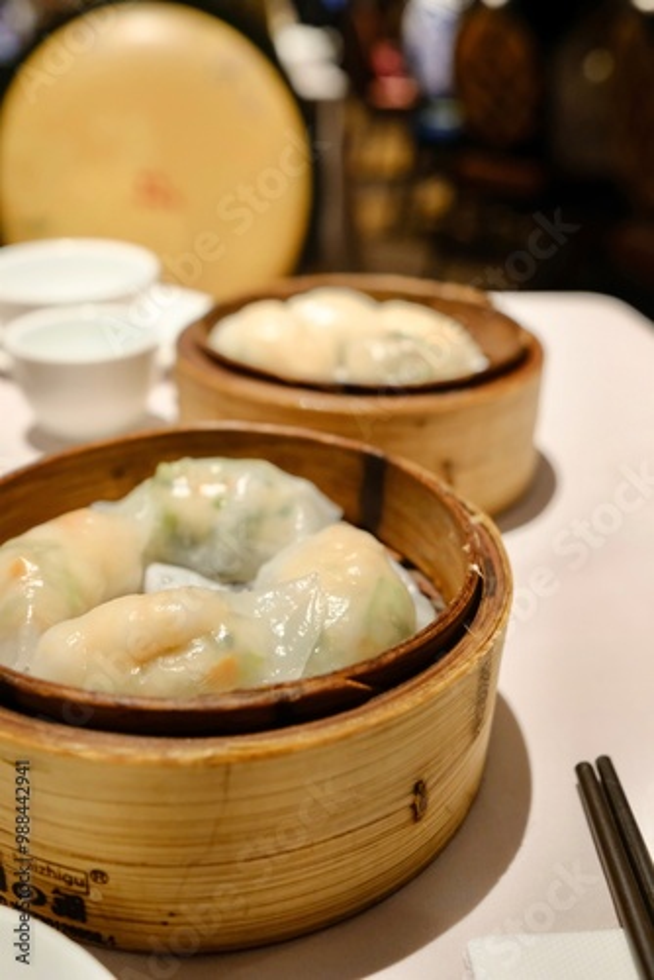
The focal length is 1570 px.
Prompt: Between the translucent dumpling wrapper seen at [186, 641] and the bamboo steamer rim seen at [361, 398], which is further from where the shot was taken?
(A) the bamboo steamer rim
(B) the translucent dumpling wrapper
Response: (A)

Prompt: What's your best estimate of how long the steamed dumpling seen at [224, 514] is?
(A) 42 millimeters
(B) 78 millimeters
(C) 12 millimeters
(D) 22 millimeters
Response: (B)

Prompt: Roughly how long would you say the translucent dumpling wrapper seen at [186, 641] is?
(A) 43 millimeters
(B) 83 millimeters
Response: (B)

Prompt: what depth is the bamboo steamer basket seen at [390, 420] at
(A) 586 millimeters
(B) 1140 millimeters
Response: (A)

